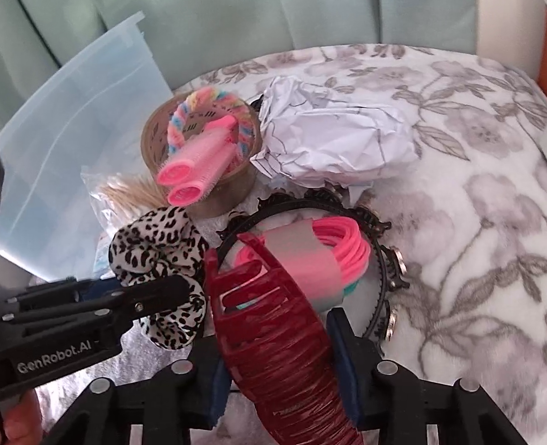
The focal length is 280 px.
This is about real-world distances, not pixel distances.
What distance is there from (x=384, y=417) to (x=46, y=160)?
10.65 inches

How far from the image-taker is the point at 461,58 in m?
0.24

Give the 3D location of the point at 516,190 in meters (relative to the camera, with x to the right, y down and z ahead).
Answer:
(0.163, -0.025, 0.136)

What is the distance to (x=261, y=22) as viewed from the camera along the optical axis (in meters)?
0.29

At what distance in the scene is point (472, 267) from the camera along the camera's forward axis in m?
0.12

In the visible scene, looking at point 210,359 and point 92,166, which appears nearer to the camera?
point 210,359

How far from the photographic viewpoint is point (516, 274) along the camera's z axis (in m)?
0.11

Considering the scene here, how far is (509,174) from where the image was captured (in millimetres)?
144

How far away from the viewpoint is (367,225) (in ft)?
0.51

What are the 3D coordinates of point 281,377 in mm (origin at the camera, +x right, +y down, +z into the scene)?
(3, 54, 87)

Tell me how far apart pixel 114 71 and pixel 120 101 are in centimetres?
3.4

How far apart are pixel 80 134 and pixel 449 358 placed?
31.4 centimetres

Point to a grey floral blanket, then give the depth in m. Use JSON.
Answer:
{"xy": [482, 214], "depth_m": 0.139}

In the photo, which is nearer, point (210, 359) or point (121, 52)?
point (210, 359)

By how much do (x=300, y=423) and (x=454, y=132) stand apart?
0.22 meters

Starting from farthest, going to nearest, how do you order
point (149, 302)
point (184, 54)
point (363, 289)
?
point (184, 54), point (363, 289), point (149, 302)

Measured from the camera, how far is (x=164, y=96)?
0.966ft

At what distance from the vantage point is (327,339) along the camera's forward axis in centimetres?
9.6
